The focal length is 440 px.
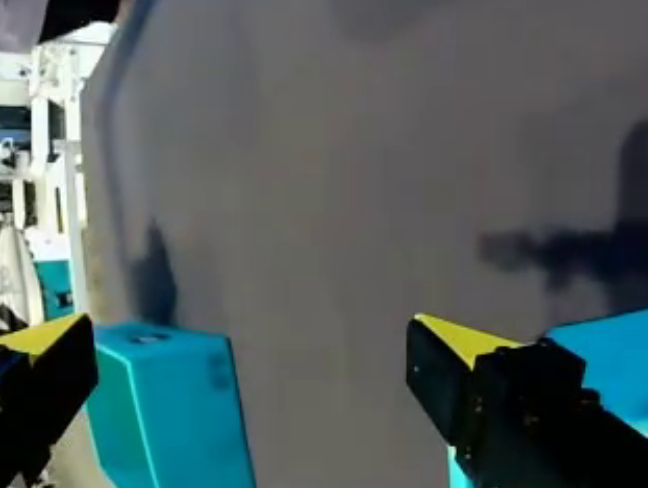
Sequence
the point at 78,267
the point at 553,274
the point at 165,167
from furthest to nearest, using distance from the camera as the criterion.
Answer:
the point at 78,267, the point at 165,167, the point at 553,274

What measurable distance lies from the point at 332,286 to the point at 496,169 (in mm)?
193

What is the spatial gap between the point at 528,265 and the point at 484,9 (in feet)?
0.594

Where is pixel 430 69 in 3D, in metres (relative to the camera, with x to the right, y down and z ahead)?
(0.085, -0.129, 0.313)

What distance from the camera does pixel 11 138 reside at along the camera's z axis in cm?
332.4

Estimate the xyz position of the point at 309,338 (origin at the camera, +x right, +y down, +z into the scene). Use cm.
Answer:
(-1.3, 9.9, 45.1)

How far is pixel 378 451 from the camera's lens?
0.396 meters

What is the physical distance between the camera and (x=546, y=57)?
24.7 centimetres

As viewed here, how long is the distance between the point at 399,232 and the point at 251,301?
0.764 feet

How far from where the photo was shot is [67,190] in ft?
4.767

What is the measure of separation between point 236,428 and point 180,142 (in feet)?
1.379

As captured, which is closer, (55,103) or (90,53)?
(90,53)

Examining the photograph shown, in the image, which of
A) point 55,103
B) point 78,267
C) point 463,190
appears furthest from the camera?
point 55,103

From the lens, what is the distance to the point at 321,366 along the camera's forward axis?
1.448ft

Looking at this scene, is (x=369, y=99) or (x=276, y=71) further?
(x=276, y=71)

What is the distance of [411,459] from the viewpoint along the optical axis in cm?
36.8

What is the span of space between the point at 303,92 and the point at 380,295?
20.7 centimetres

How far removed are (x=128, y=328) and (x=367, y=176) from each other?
563 mm

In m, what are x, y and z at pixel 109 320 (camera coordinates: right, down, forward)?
(-0.509, 0.204, 0.975)

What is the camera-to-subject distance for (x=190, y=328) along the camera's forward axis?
647mm

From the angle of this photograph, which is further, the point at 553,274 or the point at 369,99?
the point at 369,99

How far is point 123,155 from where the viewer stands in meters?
0.801

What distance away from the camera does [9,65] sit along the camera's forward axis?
341.8 centimetres
